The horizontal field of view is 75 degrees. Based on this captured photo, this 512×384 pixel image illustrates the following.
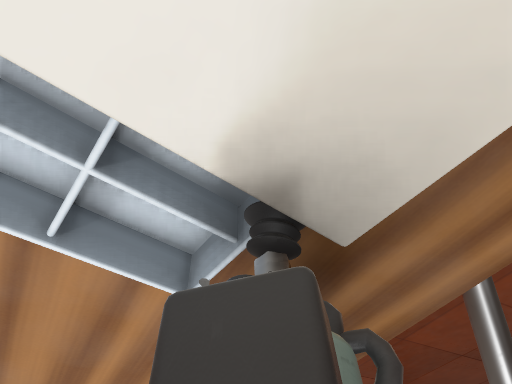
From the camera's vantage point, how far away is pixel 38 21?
0.07 metres

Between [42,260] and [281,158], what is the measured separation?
0.514 feet

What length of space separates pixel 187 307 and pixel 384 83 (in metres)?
0.07

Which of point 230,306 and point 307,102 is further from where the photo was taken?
point 307,102

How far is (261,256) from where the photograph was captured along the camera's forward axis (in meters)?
0.12

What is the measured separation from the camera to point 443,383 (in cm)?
236.6

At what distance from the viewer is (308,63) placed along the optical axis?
3.02 inches

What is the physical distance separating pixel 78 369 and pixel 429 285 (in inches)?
10.54

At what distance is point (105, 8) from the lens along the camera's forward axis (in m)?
0.07

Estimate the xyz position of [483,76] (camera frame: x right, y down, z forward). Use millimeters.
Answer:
(54, -28, 80)

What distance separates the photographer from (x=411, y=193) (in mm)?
103

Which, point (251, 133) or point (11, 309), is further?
point (11, 309)

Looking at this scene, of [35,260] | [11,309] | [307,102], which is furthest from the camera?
[11,309]

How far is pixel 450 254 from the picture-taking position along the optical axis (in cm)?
19.1

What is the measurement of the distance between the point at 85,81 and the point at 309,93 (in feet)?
0.17

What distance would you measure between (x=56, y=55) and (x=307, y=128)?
60 mm

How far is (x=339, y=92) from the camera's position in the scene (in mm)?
82

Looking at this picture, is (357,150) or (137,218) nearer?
(357,150)

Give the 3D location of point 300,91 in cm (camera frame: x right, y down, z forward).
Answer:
(1.1, -2.4, 8.1)

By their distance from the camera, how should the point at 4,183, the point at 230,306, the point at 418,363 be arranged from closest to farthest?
the point at 230,306 → the point at 4,183 → the point at 418,363

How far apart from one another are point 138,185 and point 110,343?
17.5 cm

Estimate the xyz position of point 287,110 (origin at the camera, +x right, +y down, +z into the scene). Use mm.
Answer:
(8, -20, 84)

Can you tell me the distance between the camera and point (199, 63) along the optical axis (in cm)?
7.6
